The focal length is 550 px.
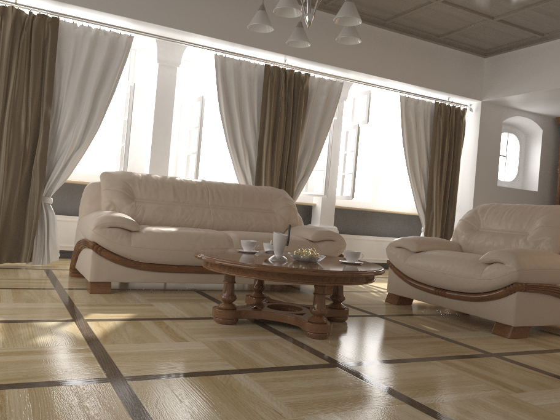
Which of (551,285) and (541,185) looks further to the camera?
(541,185)

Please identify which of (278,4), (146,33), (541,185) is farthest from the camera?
(541,185)

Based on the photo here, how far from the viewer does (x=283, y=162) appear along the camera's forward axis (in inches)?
231

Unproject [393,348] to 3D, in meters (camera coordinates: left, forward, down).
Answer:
(-0.60, 2.90, 0.74)

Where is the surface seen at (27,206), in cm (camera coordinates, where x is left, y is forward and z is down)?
(223, 479, -3)

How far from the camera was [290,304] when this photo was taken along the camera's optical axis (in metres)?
3.50

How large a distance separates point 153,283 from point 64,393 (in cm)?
258

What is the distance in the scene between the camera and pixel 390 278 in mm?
4516

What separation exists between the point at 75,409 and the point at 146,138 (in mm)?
4522

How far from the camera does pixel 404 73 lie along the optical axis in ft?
21.1

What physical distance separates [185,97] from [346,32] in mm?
3122

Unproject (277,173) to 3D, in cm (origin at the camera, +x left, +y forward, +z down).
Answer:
(3, 585, -40)

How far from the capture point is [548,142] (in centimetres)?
765

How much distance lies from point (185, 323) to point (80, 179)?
323 centimetres

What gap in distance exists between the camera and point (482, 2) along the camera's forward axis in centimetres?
539

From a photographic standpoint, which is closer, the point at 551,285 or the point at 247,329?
the point at 247,329

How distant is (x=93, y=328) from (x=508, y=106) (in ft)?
20.5

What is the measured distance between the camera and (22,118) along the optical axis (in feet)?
15.3

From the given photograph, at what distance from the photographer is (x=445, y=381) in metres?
2.39

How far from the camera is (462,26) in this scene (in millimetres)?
6087

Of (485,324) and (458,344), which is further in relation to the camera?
(485,324)

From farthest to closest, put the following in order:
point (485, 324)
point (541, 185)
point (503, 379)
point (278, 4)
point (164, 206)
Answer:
point (541, 185), point (164, 206), point (485, 324), point (278, 4), point (503, 379)

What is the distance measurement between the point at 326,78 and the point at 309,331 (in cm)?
422
